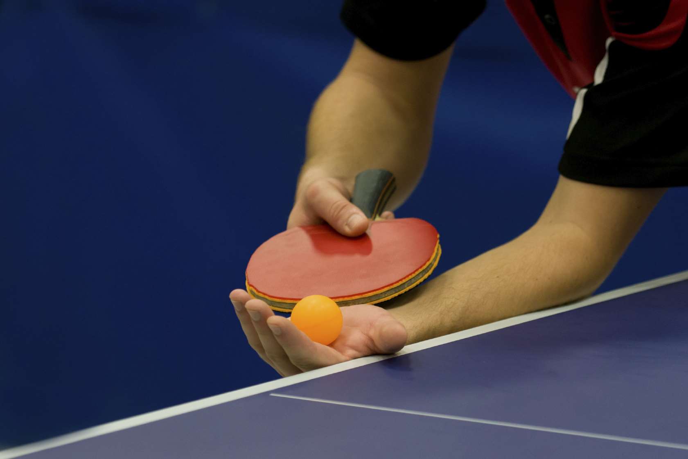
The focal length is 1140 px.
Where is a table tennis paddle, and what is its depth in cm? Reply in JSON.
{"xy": [347, 256], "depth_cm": 95.0}
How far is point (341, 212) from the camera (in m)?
0.959
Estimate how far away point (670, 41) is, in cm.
97.2
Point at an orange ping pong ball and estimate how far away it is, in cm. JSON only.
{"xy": [318, 318], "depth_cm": 83.1}
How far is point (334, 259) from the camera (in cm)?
94.8
